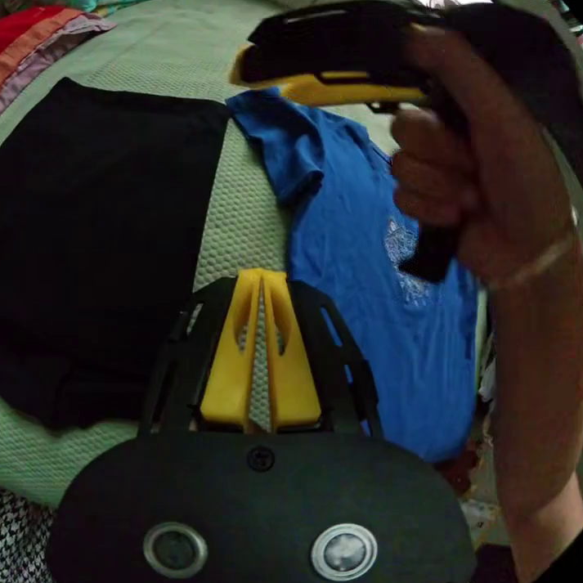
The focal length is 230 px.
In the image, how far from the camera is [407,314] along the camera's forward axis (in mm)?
384

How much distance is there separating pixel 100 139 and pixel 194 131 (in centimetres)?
12.6

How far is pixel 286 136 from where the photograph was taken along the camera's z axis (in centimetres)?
29.1

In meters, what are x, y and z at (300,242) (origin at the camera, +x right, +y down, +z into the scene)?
(0.012, -0.061, 0.281)

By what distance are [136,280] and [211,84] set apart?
353mm

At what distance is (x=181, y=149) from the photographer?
0.235m

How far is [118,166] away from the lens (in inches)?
7.63

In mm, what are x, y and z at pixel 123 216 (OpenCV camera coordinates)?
(-177, -80, 194)

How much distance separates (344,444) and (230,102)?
417mm

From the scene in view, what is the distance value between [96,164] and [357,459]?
0.329m

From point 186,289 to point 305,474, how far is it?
0.684 feet

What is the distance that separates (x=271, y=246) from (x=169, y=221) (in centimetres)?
11.9

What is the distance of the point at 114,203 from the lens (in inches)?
7.44

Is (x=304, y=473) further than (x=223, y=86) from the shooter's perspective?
No

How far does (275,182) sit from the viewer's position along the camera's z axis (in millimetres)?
279

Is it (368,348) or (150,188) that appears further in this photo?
(368,348)

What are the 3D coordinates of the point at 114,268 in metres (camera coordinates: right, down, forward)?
(-0.172, -0.022, 0.180)

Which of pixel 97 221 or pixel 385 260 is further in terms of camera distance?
pixel 385 260

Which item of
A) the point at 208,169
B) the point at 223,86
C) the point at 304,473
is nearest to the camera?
the point at 304,473

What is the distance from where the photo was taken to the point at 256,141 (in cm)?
28.9

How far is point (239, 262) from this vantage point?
0.245 m

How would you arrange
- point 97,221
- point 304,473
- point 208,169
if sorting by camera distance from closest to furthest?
1. point 304,473
2. point 97,221
3. point 208,169

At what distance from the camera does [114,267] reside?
0.594ft
